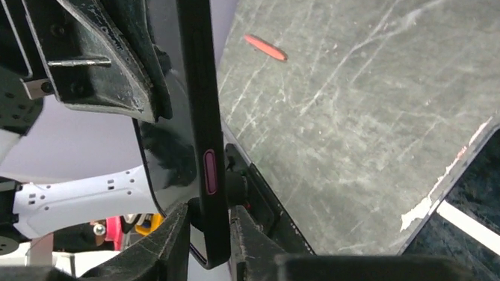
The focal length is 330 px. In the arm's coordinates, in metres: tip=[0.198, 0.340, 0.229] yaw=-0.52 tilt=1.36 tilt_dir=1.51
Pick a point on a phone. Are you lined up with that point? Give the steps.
Phone: pixel (476, 230)
Going straight down, the gripper lands at: (472, 219)
Error right in the picture ≈ 0.001 m
Error up in the picture ≈ -0.008 m
Picture right, in the arm's axes = (cos(yaw), sin(yaw)) = (cos(-0.52), sin(-0.52)) = (0.868, -0.497)
Picture up, in the arm's axes = (-sin(yaw), cos(yaw)) = (0.497, 0.868)
Move = error right × picture right + error up × picture up = 0.001 × (0.868, -0.497) + (-0.008) × (0.497, 0.868) = (-0.003, -0.007) m
Target = tip + move = (0.198, 0.340) + (-0.003, -0.007) = (0.195, 0.333) m
Distance to move = √((-0.003)² + (-0.007)²) = 0.008 m
Lined up (within 0.02 m)? 0.008 < 0.02, so yes
